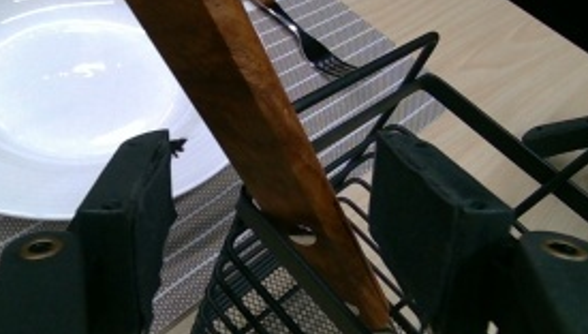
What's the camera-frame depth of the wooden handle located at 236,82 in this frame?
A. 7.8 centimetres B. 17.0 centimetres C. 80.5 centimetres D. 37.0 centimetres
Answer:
A. 7.8 centimetres
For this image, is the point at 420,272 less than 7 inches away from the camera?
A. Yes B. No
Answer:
A. Yes
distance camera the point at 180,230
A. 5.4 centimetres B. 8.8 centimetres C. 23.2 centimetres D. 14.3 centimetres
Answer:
C. 23.2 centimetres
